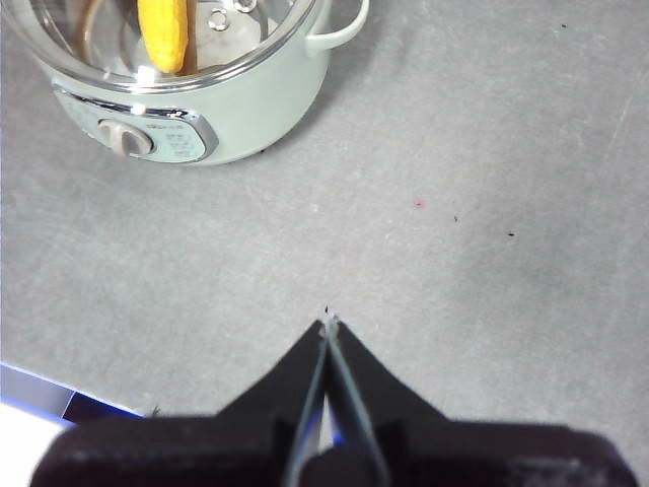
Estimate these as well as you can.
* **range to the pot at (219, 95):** 32.3 centimeters.
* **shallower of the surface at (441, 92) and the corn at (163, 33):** The corn at (163, 33).
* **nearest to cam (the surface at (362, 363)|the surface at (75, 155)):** The surface at (362, 363).
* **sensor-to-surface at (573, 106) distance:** 46.6 centimeters.
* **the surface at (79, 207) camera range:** 42.4 centimeters.
